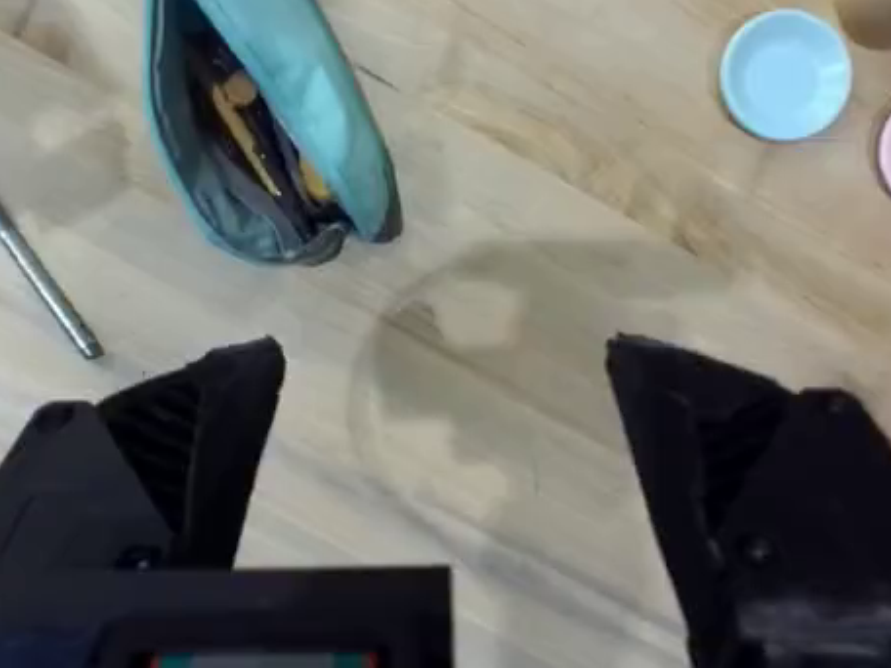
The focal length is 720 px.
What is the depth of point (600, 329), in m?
0.46
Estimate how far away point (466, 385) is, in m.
0.47
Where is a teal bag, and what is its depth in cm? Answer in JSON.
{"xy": [243, 6], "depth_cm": 37.2}
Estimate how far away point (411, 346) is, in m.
0.46
